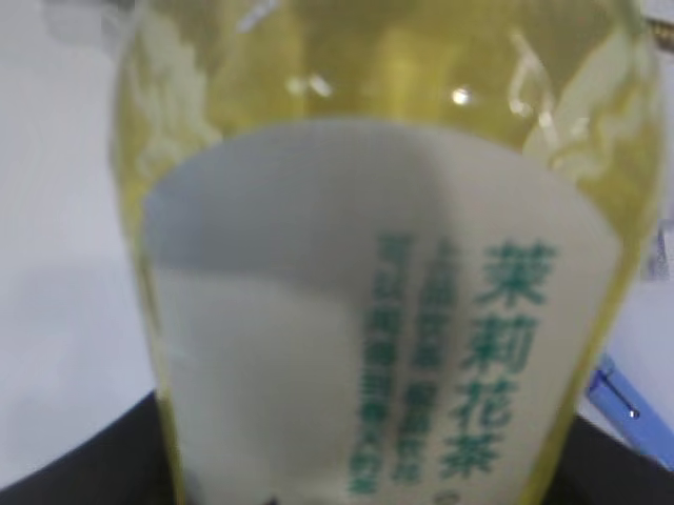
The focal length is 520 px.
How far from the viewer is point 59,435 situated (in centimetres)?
24.6

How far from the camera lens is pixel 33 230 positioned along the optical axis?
0.289 metres

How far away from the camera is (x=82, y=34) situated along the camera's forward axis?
0.339 metres

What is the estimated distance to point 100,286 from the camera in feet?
0.899

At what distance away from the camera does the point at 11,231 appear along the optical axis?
289 millimetres

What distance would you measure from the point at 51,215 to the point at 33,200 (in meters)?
0.015

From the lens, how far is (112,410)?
24.9 cm

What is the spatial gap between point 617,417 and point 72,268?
0.911 feet

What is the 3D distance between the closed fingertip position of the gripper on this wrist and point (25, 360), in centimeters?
21.4

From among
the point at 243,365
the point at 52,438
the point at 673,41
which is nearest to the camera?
the point at 243,365

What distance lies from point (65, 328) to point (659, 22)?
374mm

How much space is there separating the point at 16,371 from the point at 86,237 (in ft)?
0.246

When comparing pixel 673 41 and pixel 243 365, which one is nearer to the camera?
pixel 243 365

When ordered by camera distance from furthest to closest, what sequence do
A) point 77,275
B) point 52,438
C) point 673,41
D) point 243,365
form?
point 673,41 → point 77,275 → point 52,438 → point 243,365

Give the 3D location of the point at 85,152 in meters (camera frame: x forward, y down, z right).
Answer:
(0.306, -0.049, -0.148)

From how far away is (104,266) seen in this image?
27.8 centimetres

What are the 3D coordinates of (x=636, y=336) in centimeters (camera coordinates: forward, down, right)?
(25.1, 4.8, 14.3)

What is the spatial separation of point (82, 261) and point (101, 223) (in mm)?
23

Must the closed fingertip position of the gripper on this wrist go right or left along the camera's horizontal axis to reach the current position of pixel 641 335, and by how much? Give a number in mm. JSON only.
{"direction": "right", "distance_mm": 144}

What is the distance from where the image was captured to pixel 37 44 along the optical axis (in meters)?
0.337

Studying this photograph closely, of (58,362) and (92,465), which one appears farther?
(58,362)

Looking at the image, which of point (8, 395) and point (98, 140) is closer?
point (8, 395)

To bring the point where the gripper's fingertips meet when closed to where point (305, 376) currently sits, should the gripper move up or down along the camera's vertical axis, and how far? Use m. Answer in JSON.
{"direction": "up", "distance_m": 0.018}

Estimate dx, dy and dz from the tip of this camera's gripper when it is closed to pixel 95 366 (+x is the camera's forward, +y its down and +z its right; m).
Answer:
(0.138, 0.033, -0.122)

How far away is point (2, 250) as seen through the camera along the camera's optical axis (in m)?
0.285

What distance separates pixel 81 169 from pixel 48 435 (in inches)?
5.66

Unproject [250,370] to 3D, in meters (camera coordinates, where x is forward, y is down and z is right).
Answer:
(0.052, 0.013, -0.009)
